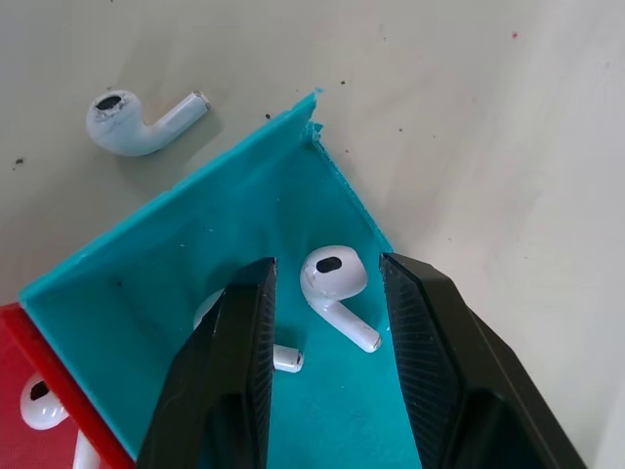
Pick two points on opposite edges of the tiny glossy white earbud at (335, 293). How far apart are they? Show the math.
Real size: about 3.2 cm
Edges: (326, 247), (345, 336)
Size in the image = sqrt((345 - 326)^2 + (336 - 247)^2) = 91 px
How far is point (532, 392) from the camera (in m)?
0.061
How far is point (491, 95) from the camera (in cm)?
16.8
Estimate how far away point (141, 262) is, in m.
0.122
